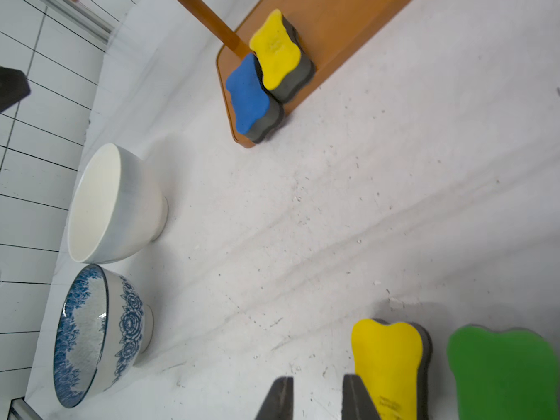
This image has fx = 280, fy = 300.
Which way must you shift to be aligned with the white bowl at x=118, y=205: left or right?
(a) left (b) right
a
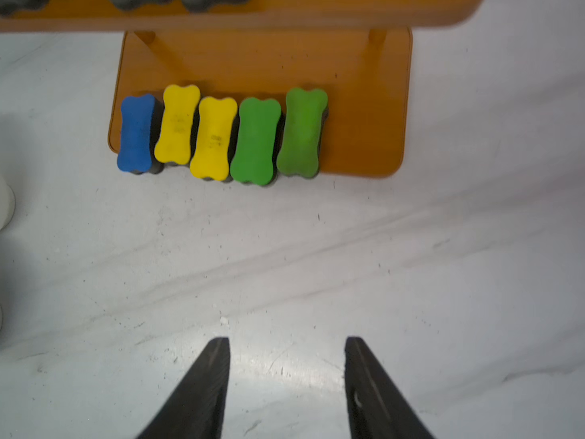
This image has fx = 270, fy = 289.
Which way must you shift to be aligned with the blue eraser at x=140, y=109: left or right?
(a) left (b) right
a
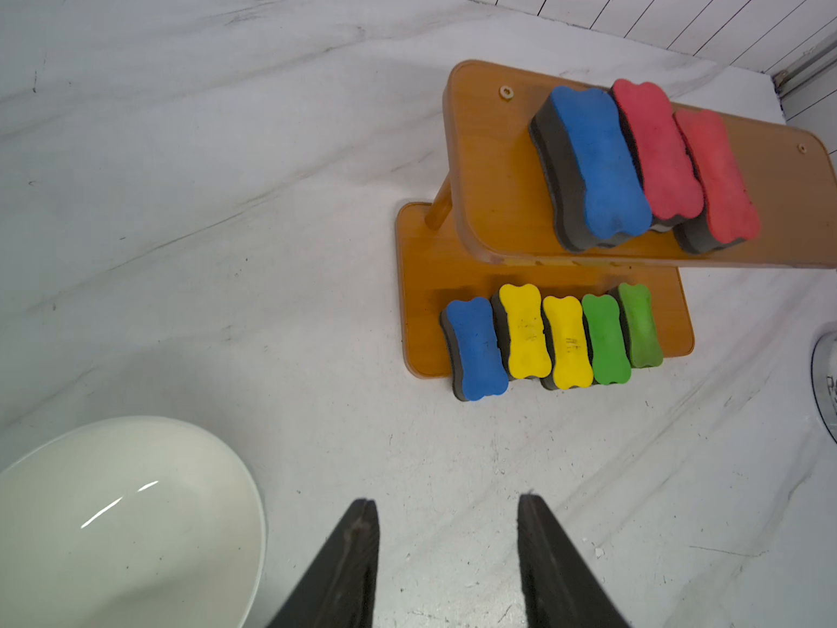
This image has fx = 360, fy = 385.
Which way must you shift to be aligned with the red eraser at x=674, y=193: left or right?
(a) right (b) left
a
